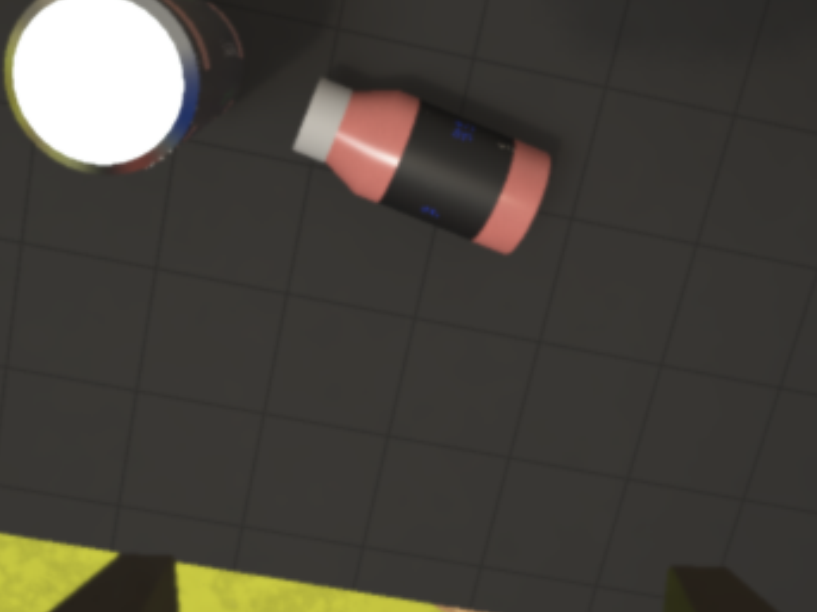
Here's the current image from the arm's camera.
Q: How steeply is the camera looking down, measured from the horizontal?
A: Approx. 74°
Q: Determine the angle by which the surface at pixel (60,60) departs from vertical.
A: Approx. 90°
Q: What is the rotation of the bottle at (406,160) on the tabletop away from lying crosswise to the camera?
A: Approx. 23°
